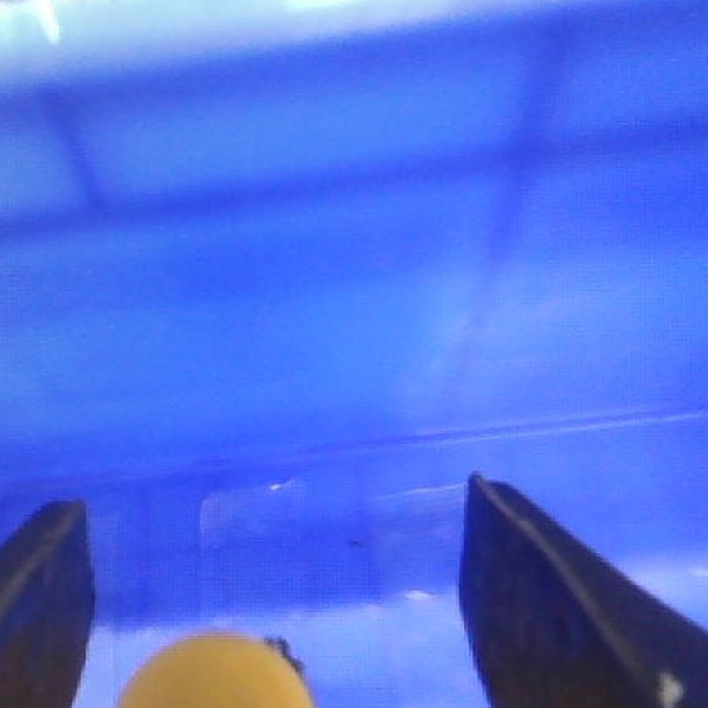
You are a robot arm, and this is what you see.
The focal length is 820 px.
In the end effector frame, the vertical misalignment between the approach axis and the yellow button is 5.5 centimeters down.
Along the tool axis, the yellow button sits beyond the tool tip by 3.1 centimeters.
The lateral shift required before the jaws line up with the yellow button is 1.1 centimeters to the left.
